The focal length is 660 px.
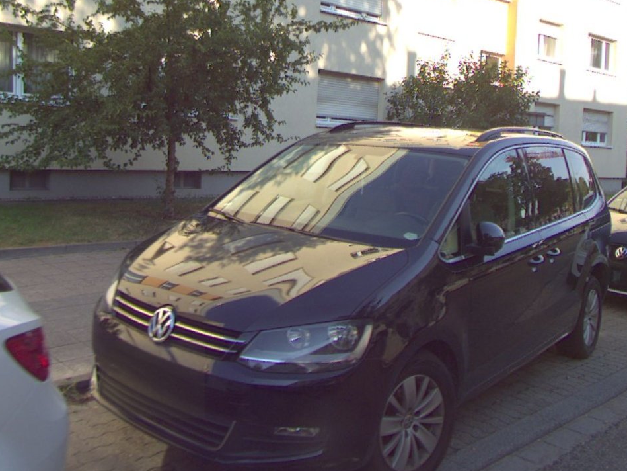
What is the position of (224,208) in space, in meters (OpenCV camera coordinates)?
(-0.56, -0.16, 4.11)

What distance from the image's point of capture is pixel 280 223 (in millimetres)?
3649

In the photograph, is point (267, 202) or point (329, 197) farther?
point (329, 197)

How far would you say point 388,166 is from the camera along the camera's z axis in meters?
5.00

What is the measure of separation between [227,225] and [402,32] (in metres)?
15.6

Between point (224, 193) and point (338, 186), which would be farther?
point (338, 186)

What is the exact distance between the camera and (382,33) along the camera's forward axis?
17502 millimetres

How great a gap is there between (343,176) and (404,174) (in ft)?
3.27

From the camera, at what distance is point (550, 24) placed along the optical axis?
23492 mm

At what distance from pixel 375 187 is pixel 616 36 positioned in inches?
1009

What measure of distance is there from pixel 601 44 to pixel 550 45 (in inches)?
234

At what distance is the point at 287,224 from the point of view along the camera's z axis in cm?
370

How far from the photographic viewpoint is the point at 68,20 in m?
9.87

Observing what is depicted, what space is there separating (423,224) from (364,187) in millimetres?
1626

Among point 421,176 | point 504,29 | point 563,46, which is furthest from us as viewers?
point 563,46

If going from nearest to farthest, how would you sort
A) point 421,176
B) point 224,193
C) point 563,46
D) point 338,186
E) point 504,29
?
point 224,193
point 338,186
point 421,176
point 504,29
point 563,46

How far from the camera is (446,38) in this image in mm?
19378

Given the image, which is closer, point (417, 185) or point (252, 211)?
point (252, 211)

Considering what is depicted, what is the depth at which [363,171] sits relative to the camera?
4.37 meters

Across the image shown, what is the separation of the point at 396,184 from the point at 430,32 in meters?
14.1

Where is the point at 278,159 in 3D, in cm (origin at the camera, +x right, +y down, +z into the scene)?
(-25, -51, 452)

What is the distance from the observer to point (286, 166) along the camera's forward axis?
14.7 feet

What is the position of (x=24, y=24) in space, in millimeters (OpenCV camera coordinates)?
(-5300, -3690, 11230)
